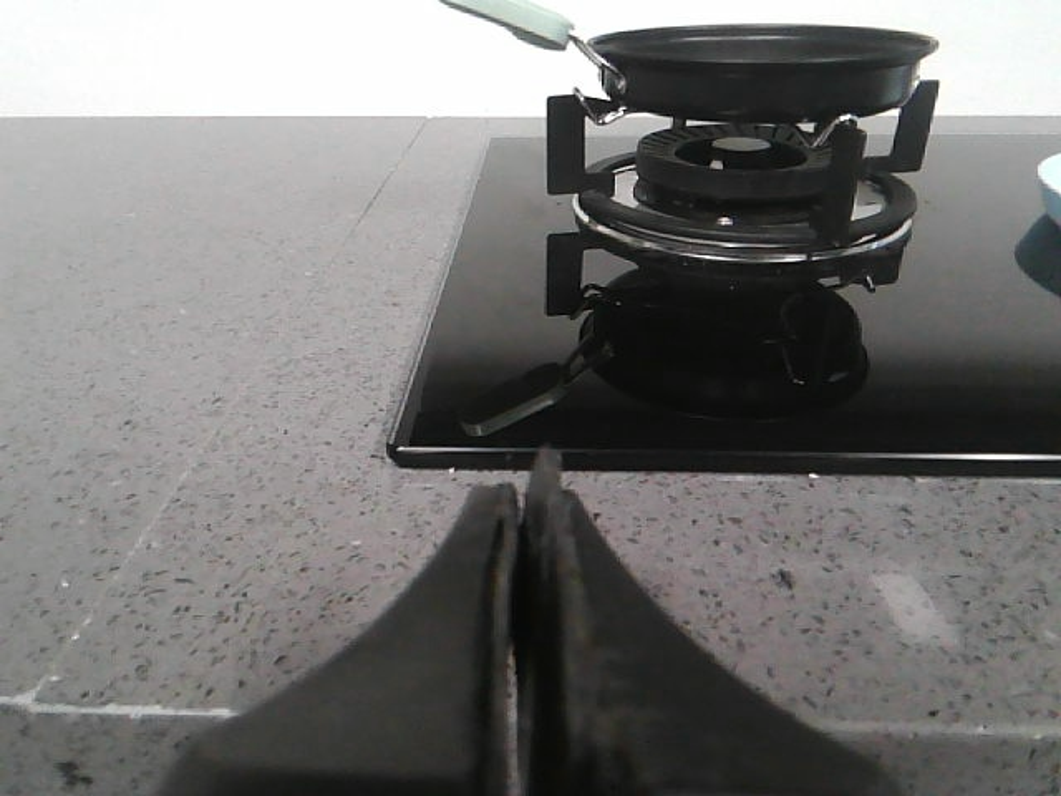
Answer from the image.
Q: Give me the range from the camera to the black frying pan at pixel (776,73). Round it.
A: around 13 inches
